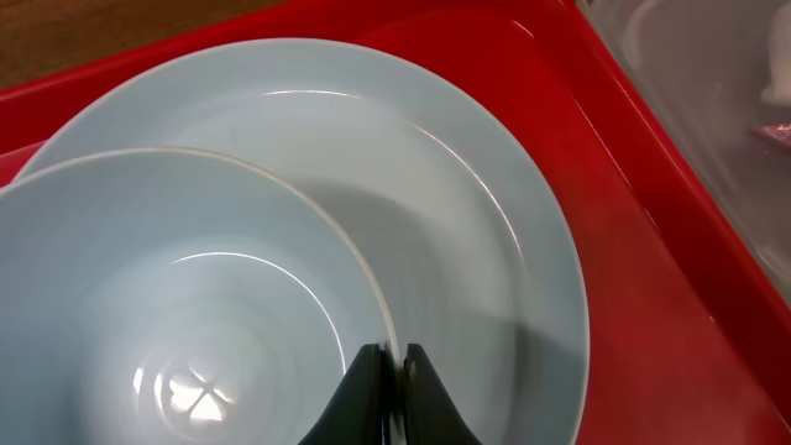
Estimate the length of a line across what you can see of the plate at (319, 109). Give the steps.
True span ≈ 18.0 cm
Edges: (141, 75), (587, 332)
Span in pixels = sqrt((587 - 141)^2 + (332 - 75)^2) = 515 px
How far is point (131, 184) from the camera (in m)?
0.106
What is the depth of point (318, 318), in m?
0.129
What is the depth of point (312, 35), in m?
0.166
